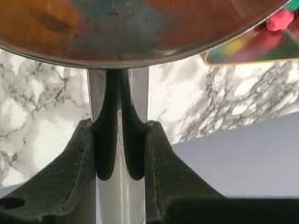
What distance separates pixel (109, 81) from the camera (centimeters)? approximately 11 centimeters
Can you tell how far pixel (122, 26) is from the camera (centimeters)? approximately 10 centimeters
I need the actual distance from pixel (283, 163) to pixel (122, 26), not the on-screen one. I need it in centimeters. approximately 49 centimeters
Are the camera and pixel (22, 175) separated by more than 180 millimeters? yes
